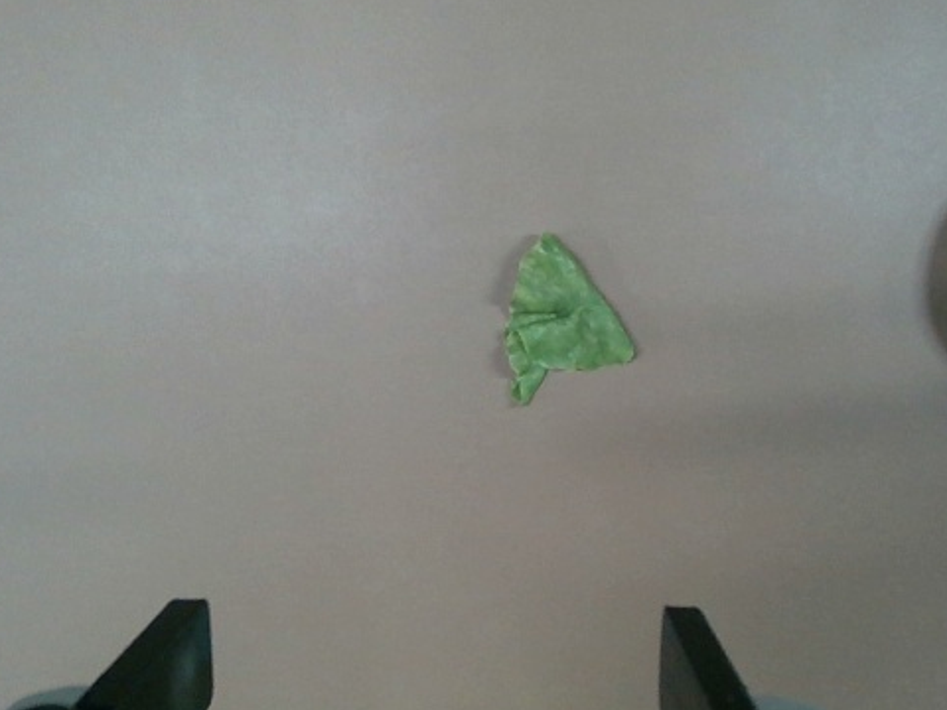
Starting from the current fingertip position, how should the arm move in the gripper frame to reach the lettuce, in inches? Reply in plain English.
2.7 in right, 2.0 in up and 16.8 in forward to get there.
